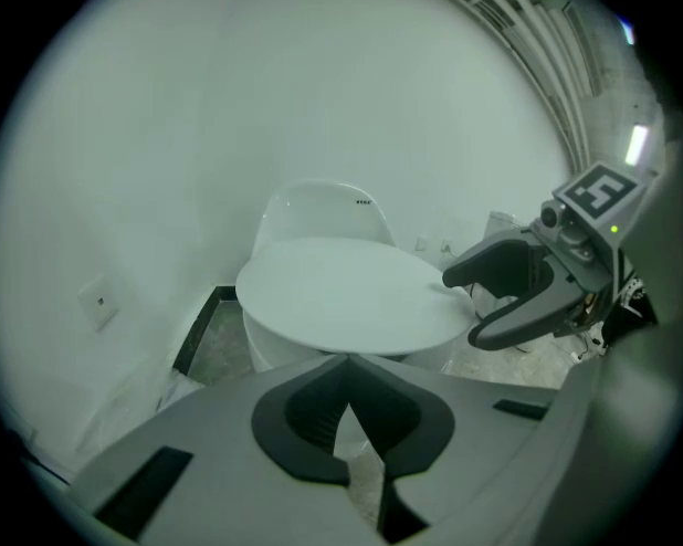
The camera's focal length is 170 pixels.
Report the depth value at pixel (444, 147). Approx. 67.3 cm.
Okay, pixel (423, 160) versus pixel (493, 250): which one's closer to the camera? Pixel (493, 250).
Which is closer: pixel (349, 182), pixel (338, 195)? Pixel (338, 195).
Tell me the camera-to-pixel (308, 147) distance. Approx. 57.7 cm.
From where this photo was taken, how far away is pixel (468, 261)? Approx. 14.7 cm.
